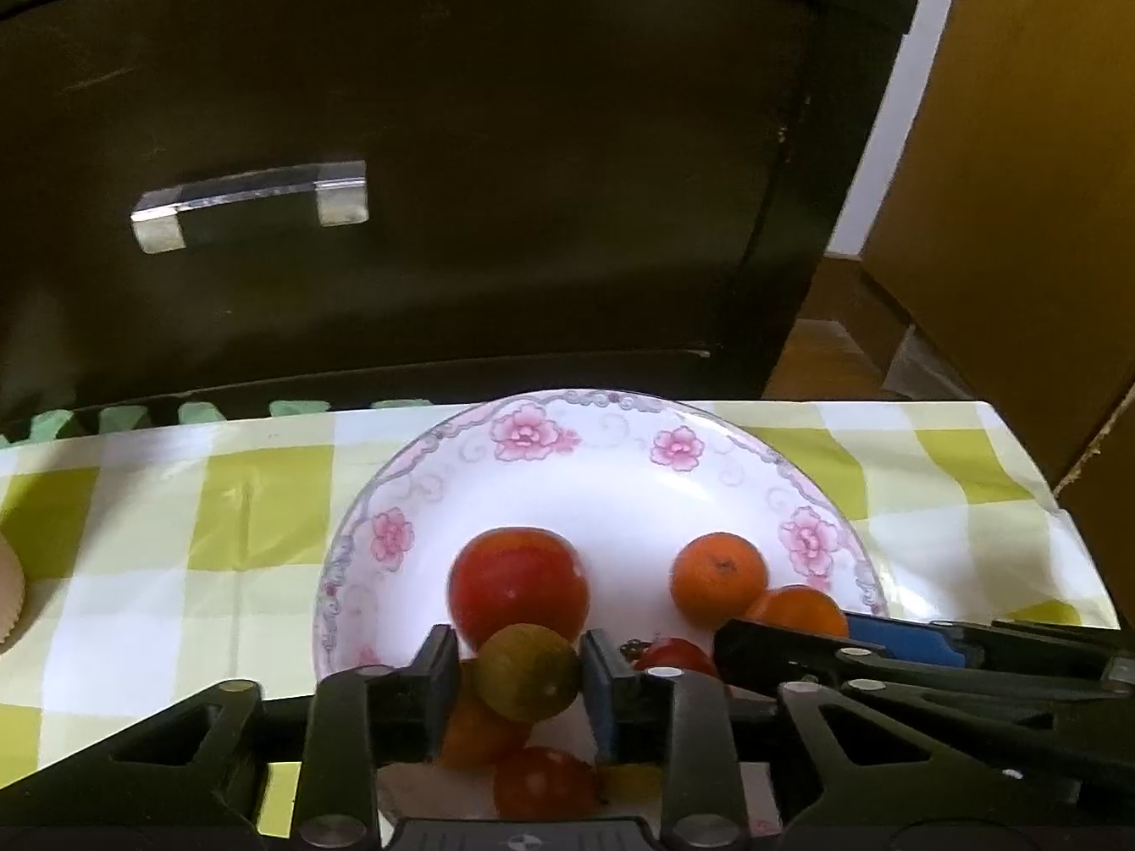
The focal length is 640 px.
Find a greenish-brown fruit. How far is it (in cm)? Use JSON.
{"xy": [529, 671], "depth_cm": 13.8}
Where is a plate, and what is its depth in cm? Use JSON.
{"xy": [440, 467], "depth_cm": 22.1}
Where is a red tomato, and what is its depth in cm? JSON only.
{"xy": [543, 781], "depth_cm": 15.3}
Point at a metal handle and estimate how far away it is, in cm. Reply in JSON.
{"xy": [250, 192], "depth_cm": 19.7}
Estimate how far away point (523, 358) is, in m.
0.315
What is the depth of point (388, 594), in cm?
19.9
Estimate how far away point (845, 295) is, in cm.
83.7
